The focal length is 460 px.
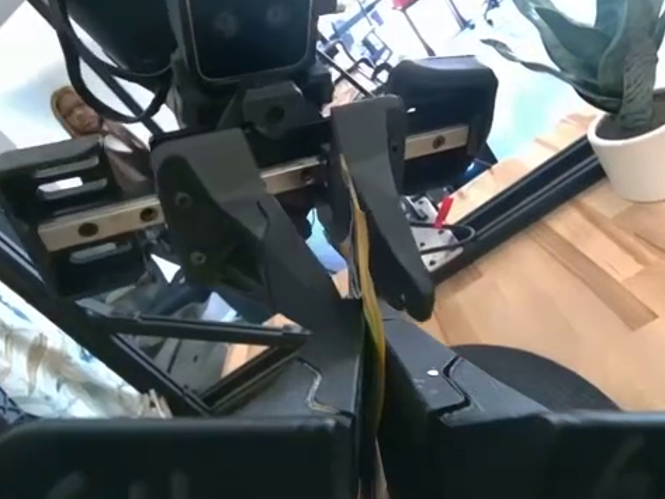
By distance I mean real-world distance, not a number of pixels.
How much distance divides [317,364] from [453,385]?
0.021m

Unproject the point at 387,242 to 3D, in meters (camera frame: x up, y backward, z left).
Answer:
(0.002, -0.129, -0.015)

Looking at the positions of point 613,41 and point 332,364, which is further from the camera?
point 613,41

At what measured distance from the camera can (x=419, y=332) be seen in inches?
3.38

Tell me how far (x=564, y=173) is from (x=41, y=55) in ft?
13.382

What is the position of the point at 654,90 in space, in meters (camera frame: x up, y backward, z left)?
(0.156, -0.448, -0.316)

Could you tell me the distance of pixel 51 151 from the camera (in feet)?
0.468

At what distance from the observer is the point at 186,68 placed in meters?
0.171

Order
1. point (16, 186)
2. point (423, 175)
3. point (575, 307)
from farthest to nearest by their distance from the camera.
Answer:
point (575, 307) → point (423, 175) → point (16, 186)

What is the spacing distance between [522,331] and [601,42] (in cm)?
26.5

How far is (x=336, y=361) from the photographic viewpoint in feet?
0.240

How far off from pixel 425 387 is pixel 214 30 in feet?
0.464

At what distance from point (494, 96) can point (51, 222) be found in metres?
0.174

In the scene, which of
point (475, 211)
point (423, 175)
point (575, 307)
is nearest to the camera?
point (423, 175)

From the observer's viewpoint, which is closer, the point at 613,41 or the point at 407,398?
the point at 407,398

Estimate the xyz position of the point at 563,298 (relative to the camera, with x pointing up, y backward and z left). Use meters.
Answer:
(-0.047, -0.434, -0.218)

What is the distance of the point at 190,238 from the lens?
0.153m

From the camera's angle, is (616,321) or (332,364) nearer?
(332,364)

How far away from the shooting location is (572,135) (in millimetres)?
617

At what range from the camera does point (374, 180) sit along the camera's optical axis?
0.478 ft

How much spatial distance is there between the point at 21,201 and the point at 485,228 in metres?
0.510

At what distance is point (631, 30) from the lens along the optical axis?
373 millimetres

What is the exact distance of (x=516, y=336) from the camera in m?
0.437
